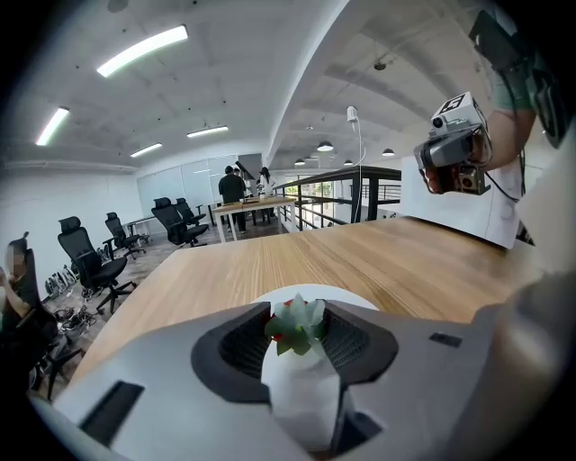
**Question:** How far is the plate at column 344, row 295 from me, looking through this camera? A rough figure will do.
**Answer:** I'd say 141 millimetres.

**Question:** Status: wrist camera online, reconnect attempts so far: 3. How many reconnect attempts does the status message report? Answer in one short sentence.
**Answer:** The status message reports 3 reconnect attempts.

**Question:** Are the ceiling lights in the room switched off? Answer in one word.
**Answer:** No

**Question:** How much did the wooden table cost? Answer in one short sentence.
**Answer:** I can't tell from the photo how much the table cost.

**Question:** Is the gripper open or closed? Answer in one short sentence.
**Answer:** The gripper is closed around a green and red object.

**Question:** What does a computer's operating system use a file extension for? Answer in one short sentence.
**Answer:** It uses the extension to help identify the file's type and choose which program opens it.

**Question:** Let me know the depth of point column 268, row 157. A rough figure will do.
**Answer:** I'd estimate 4395 millimetres.

**Question:** Where along the depth axis is point column 294, row 243, counting from the camera? A rough figure will do.
**Answer:** Around 339 millimetres.

